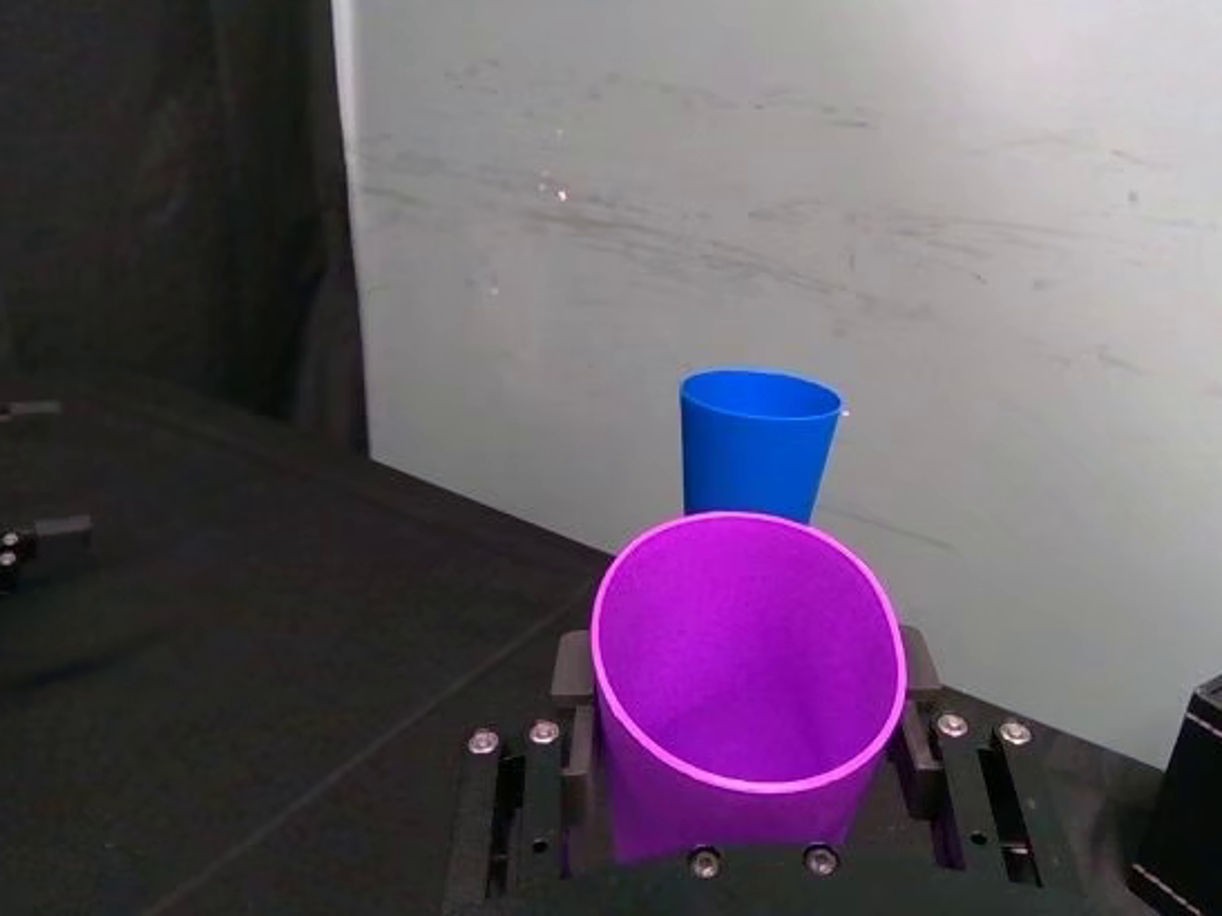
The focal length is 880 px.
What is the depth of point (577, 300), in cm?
88.4
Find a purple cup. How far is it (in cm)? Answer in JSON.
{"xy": [749, 657], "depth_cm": 17.5}
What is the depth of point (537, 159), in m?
0.874
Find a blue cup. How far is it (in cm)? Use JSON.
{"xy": [758, 430], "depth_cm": 31.6}
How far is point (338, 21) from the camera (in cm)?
95.9
